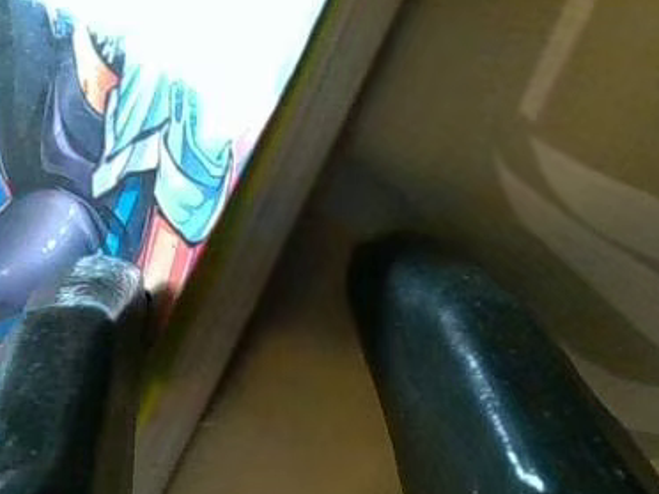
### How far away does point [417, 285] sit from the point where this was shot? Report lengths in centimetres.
8.4 centimetres.

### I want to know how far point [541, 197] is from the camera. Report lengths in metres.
0.099 metres.

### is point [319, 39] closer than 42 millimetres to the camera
No.

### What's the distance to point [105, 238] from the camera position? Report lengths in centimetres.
11.2 centimetres.

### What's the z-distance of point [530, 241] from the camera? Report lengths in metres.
0.101 metres.

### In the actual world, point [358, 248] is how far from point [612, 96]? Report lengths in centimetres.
3.7 centimetres.

